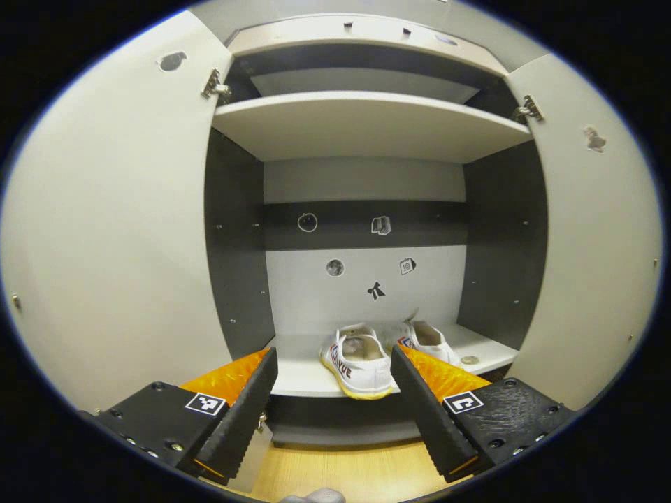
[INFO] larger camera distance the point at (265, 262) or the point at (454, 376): the point at (265, 262)
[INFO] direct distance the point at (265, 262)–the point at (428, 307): 39 centimetres
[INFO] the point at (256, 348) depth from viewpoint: 35 centimetres
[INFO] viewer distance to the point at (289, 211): 44 centimetres
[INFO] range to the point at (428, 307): 48 centimetres
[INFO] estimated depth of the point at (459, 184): 44 centimetres
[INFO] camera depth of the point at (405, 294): 48 centimetres
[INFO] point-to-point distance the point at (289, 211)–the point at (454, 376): 42 centimetres
